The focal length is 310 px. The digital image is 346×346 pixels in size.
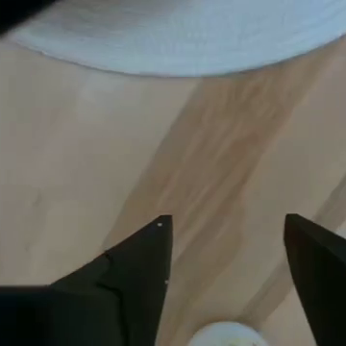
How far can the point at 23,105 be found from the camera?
15.5 cm

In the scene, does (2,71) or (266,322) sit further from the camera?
(266,322)

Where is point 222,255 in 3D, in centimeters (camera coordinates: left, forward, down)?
(-2.7, 16.8, 4.6)

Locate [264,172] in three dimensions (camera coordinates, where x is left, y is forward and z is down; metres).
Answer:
(-0.048, 0.158, 0.000)

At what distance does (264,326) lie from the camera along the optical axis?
177 millimetres

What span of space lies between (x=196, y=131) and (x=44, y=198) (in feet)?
0.28

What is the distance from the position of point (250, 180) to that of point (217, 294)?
0.07 m

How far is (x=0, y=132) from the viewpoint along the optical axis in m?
0.16

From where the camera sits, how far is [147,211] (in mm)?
164

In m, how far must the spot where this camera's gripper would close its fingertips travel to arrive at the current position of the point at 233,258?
0.07

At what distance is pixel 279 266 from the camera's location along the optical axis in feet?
0.55

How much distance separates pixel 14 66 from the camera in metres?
0.15

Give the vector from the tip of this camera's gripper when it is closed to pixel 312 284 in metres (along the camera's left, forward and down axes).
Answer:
(-0.017, -0.027, 0.010)

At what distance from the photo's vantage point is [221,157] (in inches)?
6.20

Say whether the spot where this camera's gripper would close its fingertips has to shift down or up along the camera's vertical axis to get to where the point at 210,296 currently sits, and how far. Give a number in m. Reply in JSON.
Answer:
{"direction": "down", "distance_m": 0.049}

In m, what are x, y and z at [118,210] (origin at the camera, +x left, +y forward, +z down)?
(0.028, 0.164, 0.019)

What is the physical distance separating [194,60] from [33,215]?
0.369ft

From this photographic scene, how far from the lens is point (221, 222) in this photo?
0.17 m

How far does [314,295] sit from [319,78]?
111 mm

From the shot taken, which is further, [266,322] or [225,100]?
[266,322]

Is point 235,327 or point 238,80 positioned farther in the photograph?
point 235,327

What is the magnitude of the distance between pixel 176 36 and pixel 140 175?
0.07 metres

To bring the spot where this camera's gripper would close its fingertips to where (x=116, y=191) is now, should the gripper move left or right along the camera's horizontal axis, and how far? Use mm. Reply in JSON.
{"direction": "left", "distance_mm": 49}

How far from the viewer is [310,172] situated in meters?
0.16
